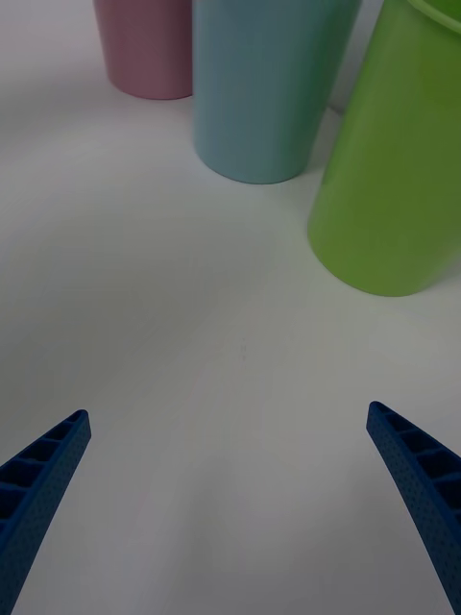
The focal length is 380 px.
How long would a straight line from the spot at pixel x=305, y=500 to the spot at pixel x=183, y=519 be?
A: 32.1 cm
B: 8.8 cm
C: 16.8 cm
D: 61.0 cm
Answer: B
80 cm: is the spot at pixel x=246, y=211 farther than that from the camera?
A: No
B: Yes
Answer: A
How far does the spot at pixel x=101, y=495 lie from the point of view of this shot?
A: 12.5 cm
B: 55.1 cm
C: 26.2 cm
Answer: C
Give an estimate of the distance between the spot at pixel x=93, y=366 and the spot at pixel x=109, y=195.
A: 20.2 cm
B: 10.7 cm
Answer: A
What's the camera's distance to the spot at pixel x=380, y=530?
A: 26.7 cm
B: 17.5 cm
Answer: A
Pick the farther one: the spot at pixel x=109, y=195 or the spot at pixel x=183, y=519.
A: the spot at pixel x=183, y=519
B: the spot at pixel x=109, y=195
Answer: B
